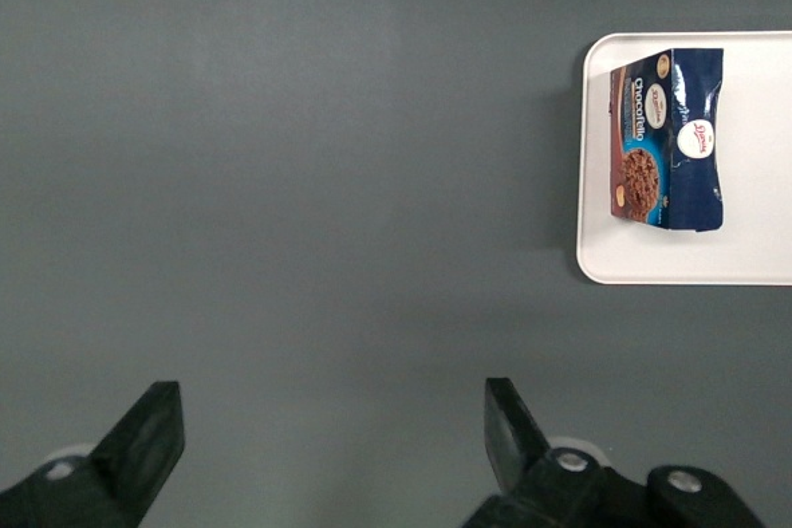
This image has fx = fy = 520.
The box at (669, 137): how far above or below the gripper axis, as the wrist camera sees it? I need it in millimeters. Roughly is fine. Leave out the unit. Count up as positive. 70
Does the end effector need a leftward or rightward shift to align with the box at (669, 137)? right
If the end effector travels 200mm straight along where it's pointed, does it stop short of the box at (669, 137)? Yes
